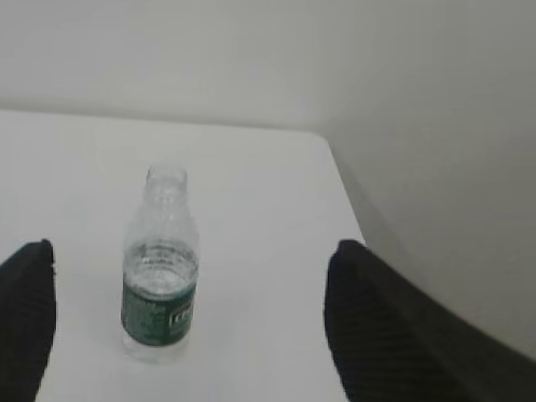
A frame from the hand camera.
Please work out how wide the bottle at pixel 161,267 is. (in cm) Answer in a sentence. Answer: The span of the bottle at pixel 161,267 from edge to edge is 5.9 cm.
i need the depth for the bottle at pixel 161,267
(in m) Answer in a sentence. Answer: Along the camera's viewing axis, the bottle at pixel 161,267 is 0.396 m out.
